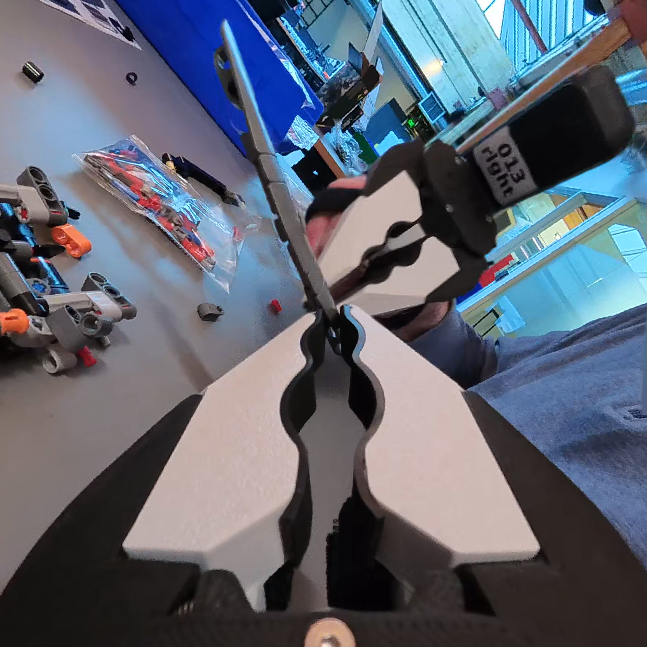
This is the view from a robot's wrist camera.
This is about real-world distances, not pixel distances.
As the crow flies, the spot at (6, 204) to the spot at (392, 502) is nineteen centimetres.
The spot at (6, 204) sits seventeen centimetres from the camera.
The spot at (392, 502) lies at roughly seven centimetres from the camera.
The spot at (276, 540) appears at a camera distance of seven centimetres.
